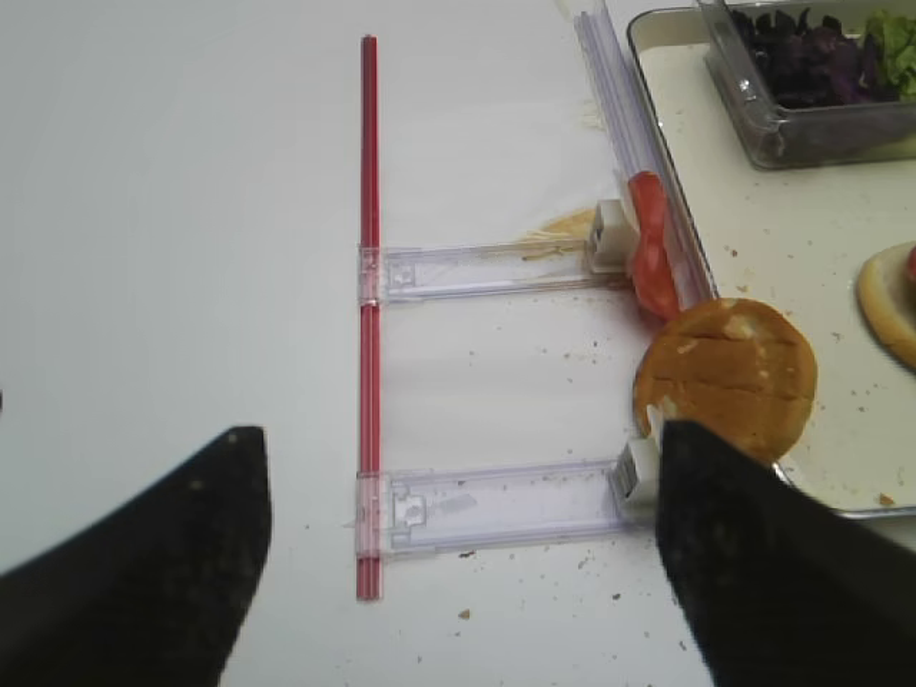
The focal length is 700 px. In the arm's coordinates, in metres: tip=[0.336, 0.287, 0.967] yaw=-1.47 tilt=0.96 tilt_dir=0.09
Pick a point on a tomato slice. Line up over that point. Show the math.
Tomato slice: pixel (650, 271)
Spot straight below the gripper: (452, 657)
Error right in the image ≈ 0.100 m
Error up in the image ≈ 0.171 m
Image right, in the arm's axes = (cos(yaw), sin(yaw)) = (cos(-1.47), sin(-1.47)) = (0.101, -0.995)
Image up, in the arm's axes = (-sin(yaw), cos(yaw)) = (0.995, 0.101)
Move = error right * image right + error up * image up = 0.100 * (0.101, -0.995) + 0.171 * (0.995, 0.101) = (0.180, -0.082) m
Goal = tip + move = (0.336, 0.287) + (0.180, -0.082) = (0.516, 0.205) m
Length of the move = sqrt(0.180^2 + (-0.082)^2) = 0.198 m
Lined up before moving (within 0.02 m)? 0.198 >= 0.02, so no
